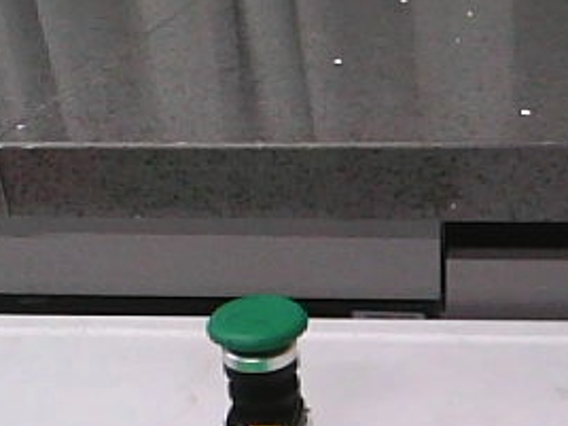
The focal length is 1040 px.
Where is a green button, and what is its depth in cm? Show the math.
Pixel: (255, 325)
Opposite edges: (208, 325), (306, 325)
Span in pixels = 306 - 208 = 98 px
Physical span: about 3.7 cm
Depth = focal length * physical span / span in pixels = 1040 * 3.7 / 98 = 39.3 cm
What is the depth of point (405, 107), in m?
0.555
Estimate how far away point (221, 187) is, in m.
0.522
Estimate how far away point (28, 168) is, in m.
0.529
